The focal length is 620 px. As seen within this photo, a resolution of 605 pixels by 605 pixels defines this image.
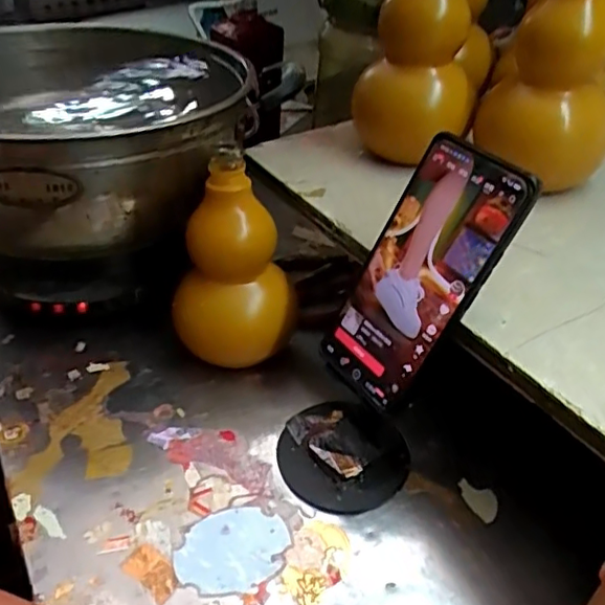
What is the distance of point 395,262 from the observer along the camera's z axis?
15.31 inches

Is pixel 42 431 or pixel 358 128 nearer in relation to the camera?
pixel 42 431

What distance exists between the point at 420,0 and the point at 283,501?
37.2 cm

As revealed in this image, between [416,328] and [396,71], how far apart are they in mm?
239

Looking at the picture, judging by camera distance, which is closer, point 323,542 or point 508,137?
point 323,542

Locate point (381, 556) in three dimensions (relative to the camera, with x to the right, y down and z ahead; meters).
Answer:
(0.049, 0.159, 0.388)

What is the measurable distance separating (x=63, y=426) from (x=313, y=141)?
315 millimetres

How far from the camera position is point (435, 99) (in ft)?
1.666

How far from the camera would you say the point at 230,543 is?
15.32 inches

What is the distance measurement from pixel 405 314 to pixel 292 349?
16.3 cm

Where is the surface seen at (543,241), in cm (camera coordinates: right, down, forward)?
(17.0, -4.3, 43.8)

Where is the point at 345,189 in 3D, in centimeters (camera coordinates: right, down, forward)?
(3.5, -9.1, 50.2)

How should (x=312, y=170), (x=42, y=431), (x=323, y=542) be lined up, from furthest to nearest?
1. (x=312, y=170)
2. (x=42, y=431)
3. (x=323, y=542)

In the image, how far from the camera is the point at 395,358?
37.9cm

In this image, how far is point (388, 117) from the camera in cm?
51.6

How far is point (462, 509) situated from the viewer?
415 mm

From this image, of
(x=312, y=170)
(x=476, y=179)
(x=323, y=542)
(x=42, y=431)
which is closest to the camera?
(x=476, y=179)

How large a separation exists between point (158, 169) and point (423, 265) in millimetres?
209

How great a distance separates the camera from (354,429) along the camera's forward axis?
450mm

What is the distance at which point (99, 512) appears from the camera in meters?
0.403

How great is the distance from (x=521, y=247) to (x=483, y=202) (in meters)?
0.093

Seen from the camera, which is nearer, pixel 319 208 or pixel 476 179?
pixel 476 179

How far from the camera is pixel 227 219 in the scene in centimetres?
45.1
